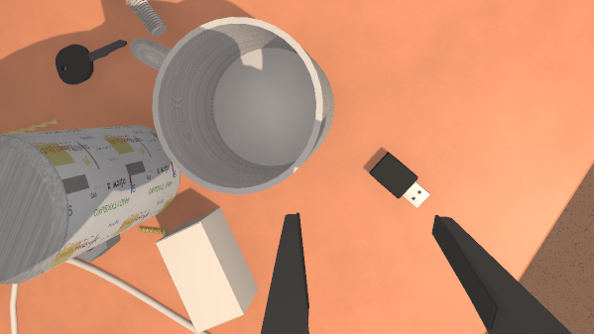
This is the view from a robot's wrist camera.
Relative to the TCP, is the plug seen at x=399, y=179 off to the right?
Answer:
yes
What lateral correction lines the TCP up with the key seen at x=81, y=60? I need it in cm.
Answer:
16.6 centimeters left, more or less.
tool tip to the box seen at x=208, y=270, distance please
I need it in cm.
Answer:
It measures 15.1 centimeters.
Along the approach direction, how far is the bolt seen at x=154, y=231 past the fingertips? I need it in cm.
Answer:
Roughly 14.0 centimeters.
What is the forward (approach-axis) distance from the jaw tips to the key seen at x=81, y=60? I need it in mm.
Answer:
Still 190 millimeters.
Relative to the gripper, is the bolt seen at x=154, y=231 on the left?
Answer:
yes
